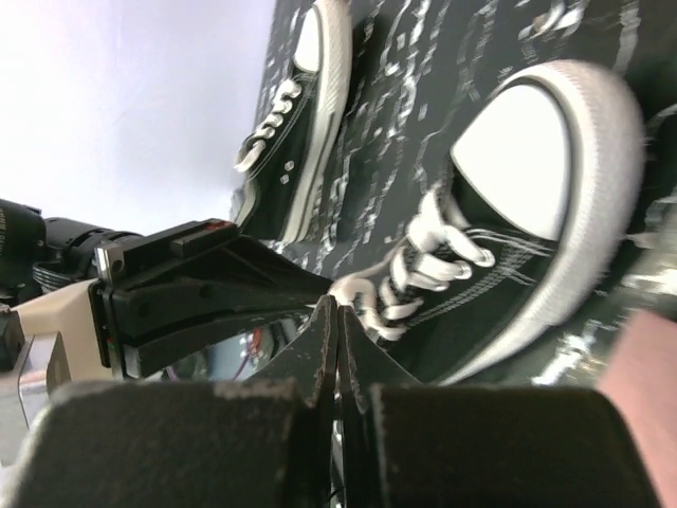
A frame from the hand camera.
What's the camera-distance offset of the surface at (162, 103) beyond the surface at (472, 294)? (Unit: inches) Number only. 19.4
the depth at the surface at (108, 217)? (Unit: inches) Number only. 30.6
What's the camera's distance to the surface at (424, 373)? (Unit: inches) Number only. 3.3
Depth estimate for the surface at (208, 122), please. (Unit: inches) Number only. 28.9
